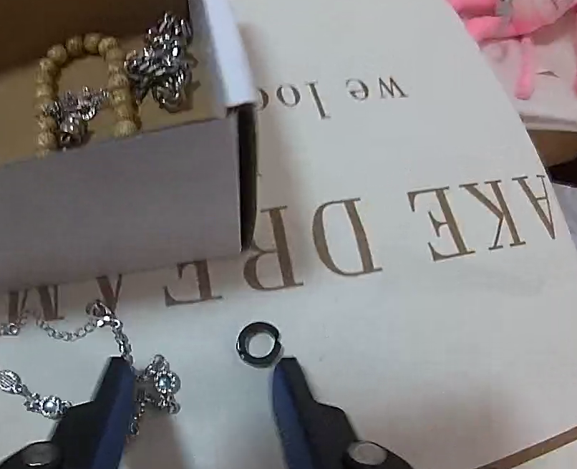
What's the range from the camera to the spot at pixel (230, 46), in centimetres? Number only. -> 8.4
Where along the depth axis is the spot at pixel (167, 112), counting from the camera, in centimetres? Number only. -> 16.3
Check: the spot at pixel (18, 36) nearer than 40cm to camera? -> Yes
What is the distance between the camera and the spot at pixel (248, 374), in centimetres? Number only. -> 12.8
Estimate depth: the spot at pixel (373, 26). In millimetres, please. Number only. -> 196
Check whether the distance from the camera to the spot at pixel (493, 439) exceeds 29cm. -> No
